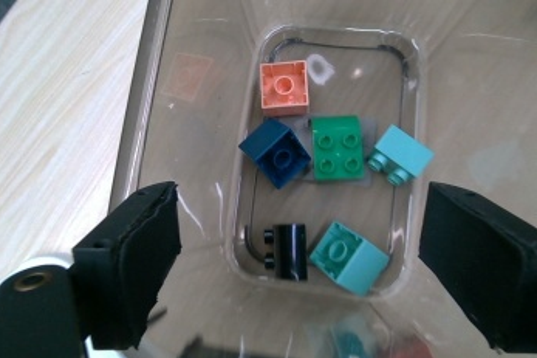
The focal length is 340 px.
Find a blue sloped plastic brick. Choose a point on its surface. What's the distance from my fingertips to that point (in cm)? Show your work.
Where the fingertips would meet: at (299, 208), depth: about 11.4 cm
Blue sloped plastic brick: at (271, 146), depth: about 21.9 cm
Forward = object depth - fingertip depth = 21.9 - 11.4 = 10.5 cm
Right of the fingertips: about -0.9 cm
Down from the fingertips: about -3.3 cm
Total distance = sqrt(forward^2 + right^2 + down^2) = sqrt(10.5^2 + (-0.9)^2 + (-3.3)^2) = 11.0 cm
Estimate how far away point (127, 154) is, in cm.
12.3
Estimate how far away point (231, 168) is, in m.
0.25
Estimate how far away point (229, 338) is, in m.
0.24
